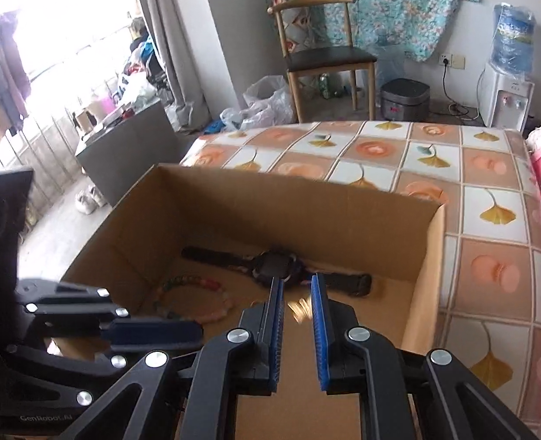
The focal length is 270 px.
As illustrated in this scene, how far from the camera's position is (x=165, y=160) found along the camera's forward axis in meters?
1.41

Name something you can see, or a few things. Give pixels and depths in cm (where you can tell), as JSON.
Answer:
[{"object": "wooden chair", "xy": [324, 49], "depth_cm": 115.6}, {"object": "small blurred gold glint", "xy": [298, 309], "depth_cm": 24.9}, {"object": "water dispenser", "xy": [507, 80]}]

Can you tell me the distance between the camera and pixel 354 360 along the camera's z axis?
0.07 meters

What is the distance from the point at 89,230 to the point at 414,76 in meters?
2.13

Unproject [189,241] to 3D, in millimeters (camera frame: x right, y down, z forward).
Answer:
(-109, 28, 349)

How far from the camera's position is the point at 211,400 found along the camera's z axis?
0.175ft

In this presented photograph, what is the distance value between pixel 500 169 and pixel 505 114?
1.25m

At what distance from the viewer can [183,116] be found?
1619mm

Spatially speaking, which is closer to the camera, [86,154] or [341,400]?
[341,400]

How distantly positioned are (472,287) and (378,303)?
0.10m

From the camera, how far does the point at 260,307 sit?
0.10 meters

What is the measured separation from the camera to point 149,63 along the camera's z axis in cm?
142.5

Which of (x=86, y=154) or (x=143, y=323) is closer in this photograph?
(x=143, y=323)

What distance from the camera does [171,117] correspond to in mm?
1606

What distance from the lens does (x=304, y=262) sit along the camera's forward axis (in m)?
0.28

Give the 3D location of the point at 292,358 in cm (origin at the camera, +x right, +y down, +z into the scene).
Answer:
(1.8, 12.4, 21.9)

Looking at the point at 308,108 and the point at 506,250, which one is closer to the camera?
the point at 506,250

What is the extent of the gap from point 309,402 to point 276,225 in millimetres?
171
